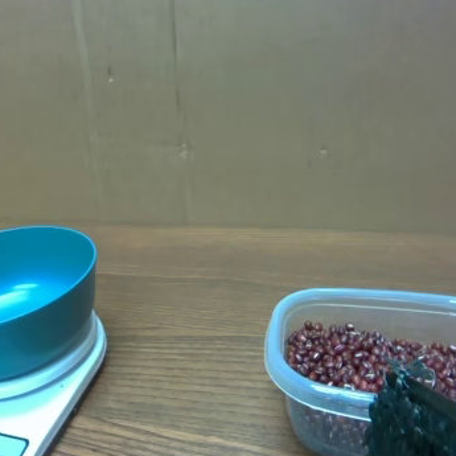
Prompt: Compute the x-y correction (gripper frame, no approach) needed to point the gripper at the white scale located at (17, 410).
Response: 0.114 metres to the left; 0.178 metres down.

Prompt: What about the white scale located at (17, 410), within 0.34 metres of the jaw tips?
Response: Yes.

